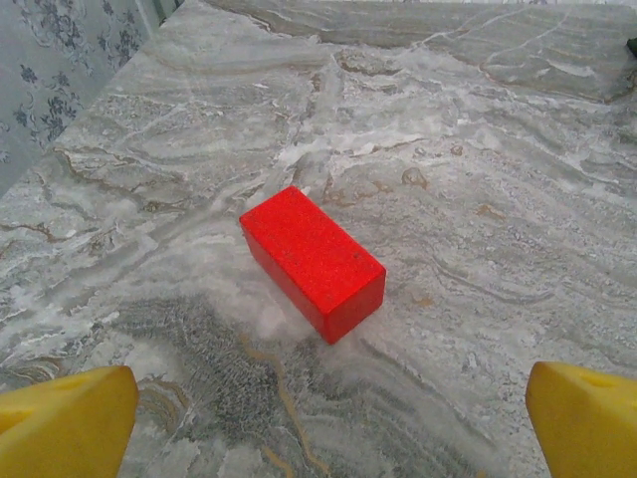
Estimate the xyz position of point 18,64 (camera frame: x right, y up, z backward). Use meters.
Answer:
(-0.224, 0.129, -0.284)

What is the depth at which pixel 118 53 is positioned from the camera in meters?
0.374

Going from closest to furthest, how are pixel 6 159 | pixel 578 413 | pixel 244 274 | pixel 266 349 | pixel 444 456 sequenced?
1. pixel 578 413
2. pixel 444 456
3. pixel 266 349
4. pixel 244 274
5. pixel 6 159

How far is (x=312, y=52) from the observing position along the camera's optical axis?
302mm

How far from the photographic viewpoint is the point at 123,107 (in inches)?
10.81

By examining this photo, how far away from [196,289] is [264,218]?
0.049 metres

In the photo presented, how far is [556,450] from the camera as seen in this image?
0.082 metres

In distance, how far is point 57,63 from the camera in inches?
12.39

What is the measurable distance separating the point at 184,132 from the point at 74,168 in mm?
70

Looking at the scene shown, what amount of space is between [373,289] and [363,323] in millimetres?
21

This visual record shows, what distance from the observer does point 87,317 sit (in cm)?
17.4

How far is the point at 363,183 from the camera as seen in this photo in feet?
0.695

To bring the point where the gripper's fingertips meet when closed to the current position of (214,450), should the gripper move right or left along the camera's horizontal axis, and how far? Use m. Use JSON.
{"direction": "left", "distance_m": 0.040}

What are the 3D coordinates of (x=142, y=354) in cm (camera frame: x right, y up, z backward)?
(-7.5, -4.8, -16.2)

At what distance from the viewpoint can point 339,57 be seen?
0.294 metres

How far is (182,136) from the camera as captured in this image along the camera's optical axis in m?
0.249

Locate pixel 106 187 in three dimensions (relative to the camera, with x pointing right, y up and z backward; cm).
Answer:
(-12.6, 3.0, -22.5)

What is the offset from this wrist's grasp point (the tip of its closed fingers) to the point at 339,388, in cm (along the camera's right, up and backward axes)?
(0.5, -2.2, -5.5)

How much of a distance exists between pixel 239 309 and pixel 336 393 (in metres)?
0.056

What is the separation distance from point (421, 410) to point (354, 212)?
0.098m

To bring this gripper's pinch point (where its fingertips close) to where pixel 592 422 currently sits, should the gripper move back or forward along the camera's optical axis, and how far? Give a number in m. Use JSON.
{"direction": "back", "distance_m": 0.022}

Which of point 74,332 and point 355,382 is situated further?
point 74,332

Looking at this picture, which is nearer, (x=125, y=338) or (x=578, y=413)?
(x=578, y=413)

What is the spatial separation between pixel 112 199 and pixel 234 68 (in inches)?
5.58

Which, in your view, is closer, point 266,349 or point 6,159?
point 266,349

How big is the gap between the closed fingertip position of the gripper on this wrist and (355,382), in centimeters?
6.0

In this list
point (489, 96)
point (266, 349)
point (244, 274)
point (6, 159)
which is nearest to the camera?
point (266, 349)
